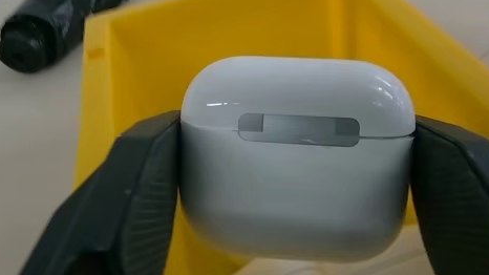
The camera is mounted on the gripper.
Do you know how wide the white case @ x=296, y=157 is? Use a full sentence. The real width of the white case @ x=296, y=157 is roughly 4.9cm.
